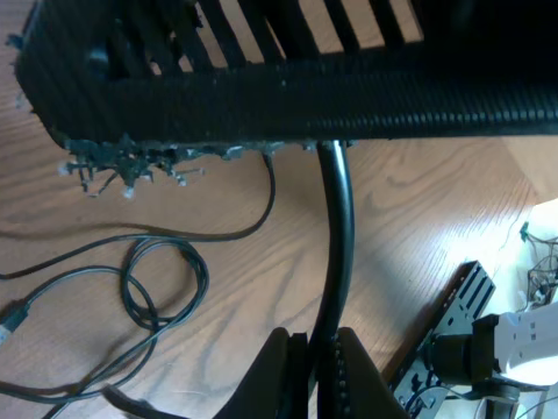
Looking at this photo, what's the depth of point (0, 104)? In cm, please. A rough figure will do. about 38 cm
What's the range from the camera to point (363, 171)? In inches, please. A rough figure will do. about 23 in
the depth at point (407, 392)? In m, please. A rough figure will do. about 0.46 m
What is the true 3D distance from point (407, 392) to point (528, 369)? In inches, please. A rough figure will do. about 6 in
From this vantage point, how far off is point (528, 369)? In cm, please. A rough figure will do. about 35 cm
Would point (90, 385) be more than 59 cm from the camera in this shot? no
